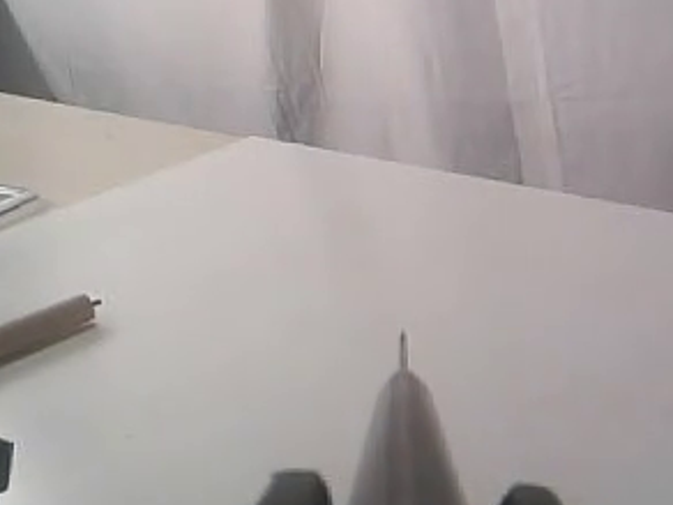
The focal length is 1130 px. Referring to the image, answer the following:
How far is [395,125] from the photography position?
4.862 ft

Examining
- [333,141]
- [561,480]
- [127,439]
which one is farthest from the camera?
[333,141]

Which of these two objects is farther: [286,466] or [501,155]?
[501,155]

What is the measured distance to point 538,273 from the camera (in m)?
0.904

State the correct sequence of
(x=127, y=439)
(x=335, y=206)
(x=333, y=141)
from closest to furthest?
1. (x=127, y=439)
2. (x=335, y=206)
3. (x=333, y=141)

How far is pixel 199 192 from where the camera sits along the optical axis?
129.8cm

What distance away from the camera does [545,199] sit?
105.8 cm

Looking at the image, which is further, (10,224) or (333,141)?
(333,141)

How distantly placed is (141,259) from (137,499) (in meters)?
0.435

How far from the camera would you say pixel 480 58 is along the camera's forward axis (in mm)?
1283

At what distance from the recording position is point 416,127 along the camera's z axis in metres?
1.443

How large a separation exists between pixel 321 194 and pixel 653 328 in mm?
499

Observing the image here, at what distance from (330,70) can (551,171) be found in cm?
42.8

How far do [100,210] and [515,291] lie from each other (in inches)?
23.08

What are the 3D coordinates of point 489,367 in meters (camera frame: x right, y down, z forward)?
(0.106, 0.079, 0.776)

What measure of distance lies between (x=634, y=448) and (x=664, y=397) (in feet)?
0.189

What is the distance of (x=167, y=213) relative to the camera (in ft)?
4.077

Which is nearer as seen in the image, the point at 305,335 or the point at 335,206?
the point at 305,335

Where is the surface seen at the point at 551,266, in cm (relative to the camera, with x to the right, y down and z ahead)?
(17.4, 1.1, 90.8)

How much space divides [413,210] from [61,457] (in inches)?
17.78

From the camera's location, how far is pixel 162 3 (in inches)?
73.03

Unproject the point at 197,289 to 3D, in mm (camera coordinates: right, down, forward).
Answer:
(-123, 33, 1018)

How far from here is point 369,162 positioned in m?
1.282
